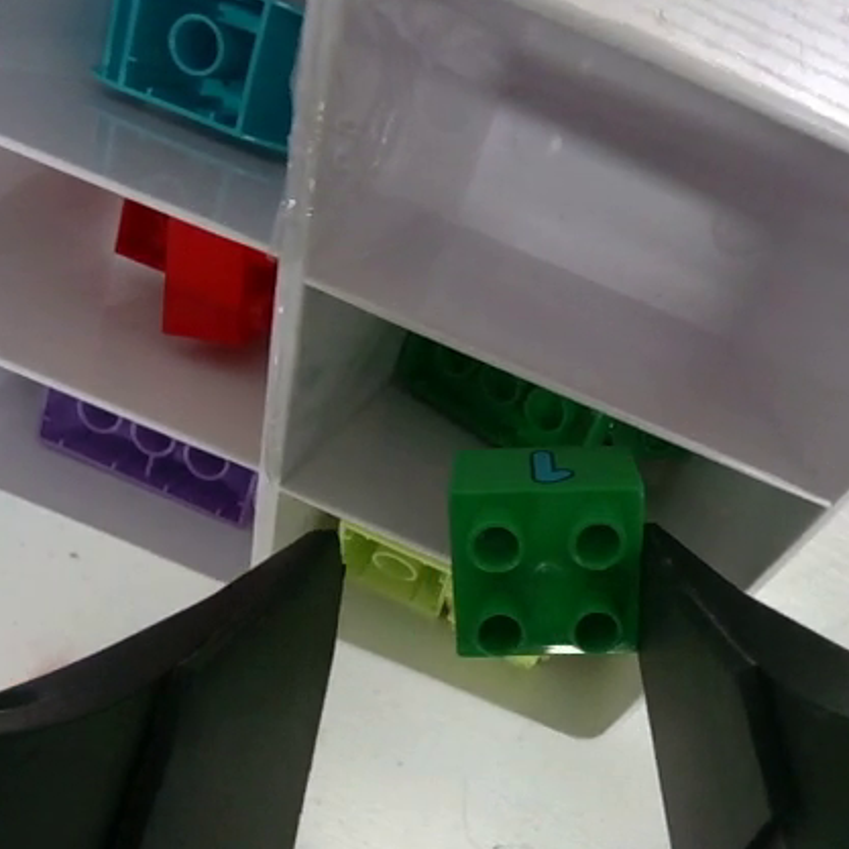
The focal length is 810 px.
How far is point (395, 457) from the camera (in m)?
0.194
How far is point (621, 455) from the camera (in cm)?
14.8
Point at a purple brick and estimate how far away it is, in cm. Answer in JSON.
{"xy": [176, 469], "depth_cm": 22.3}
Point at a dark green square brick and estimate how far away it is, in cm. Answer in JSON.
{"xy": [546, 524], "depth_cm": 13.8}
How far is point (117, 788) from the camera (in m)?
0.067
